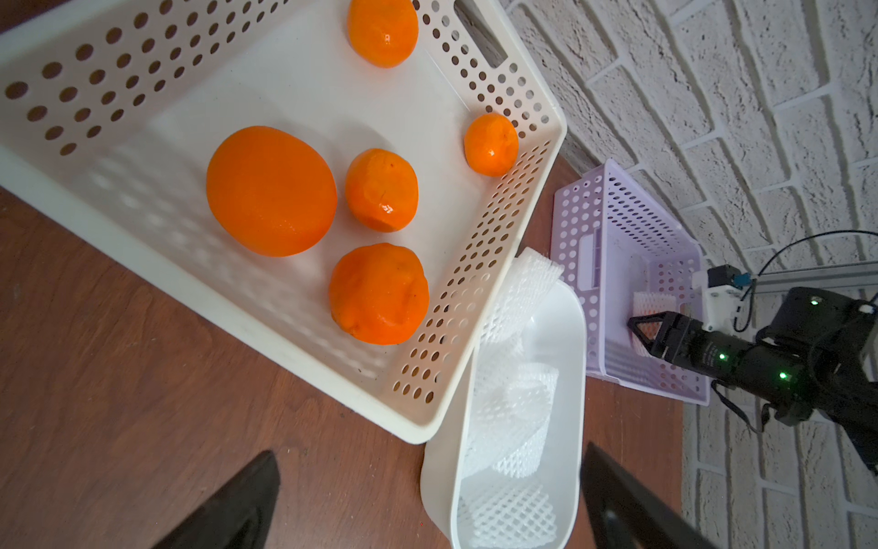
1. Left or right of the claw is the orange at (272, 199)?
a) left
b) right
a) left
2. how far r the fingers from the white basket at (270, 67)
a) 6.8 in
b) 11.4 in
b) 11.4 in
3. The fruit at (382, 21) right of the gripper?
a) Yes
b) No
b) No
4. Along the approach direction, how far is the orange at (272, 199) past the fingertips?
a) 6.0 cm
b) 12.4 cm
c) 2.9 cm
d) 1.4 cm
b) 12.4 cm
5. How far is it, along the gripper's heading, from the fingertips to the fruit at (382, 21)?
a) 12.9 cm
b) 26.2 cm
b) 26.2 cm
